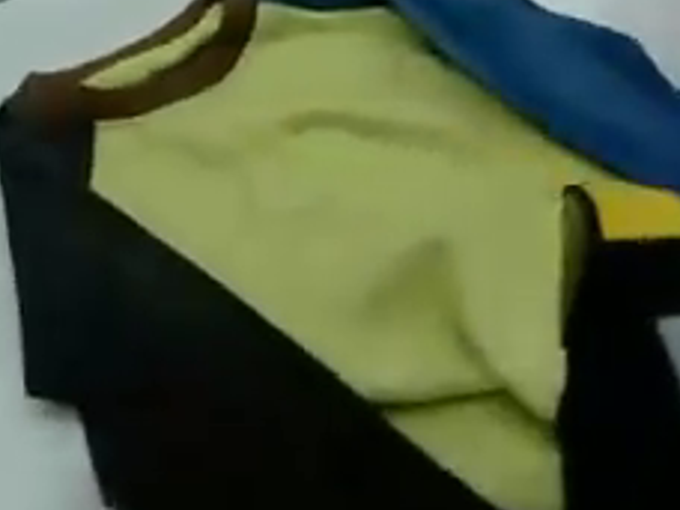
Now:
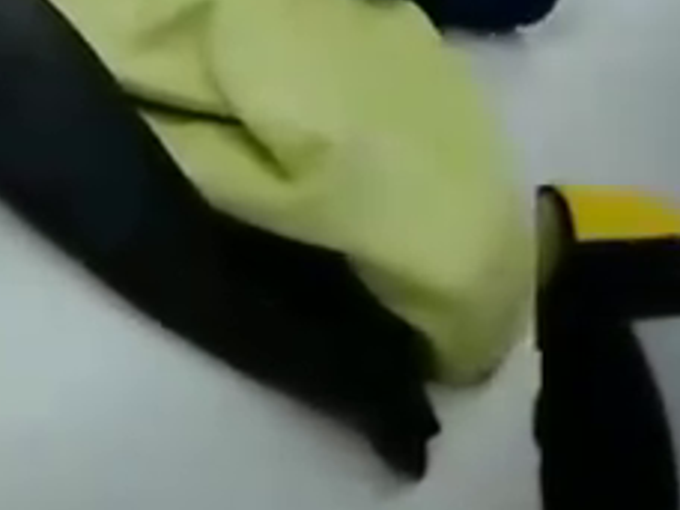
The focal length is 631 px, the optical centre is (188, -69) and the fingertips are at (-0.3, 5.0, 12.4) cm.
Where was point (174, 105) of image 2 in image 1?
[426, 398]
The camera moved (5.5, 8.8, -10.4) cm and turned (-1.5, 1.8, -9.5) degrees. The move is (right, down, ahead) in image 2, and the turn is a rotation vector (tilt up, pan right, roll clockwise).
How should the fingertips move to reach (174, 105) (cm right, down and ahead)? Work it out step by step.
In image 1: (426, 398)
Lens distortion: too large to triangulate
Depth ~ 26.3 cm
Right of the camera ~ -0.6 cm
Down from the camera ~ 7.5 cm
From the fingertips = (right, down, depth) - fingertips = (-0.6, 7.5, 26.3) - (-0.3, 5.0, 12.4) = (-0.3, 2.5, 13.9) cm
Between the fingers? no
